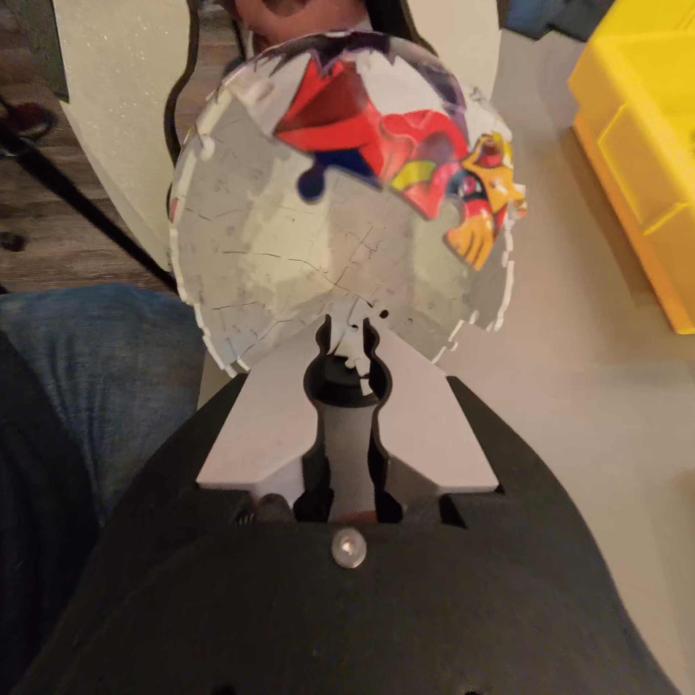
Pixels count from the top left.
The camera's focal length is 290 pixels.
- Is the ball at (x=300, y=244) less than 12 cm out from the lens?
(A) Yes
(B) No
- B
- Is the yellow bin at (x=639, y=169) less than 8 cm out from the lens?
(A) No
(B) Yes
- A
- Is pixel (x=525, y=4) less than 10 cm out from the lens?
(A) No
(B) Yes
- A
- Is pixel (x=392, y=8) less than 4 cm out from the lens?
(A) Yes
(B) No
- B
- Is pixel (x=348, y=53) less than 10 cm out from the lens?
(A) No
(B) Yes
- B
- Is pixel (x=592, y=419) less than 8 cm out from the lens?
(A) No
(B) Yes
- A
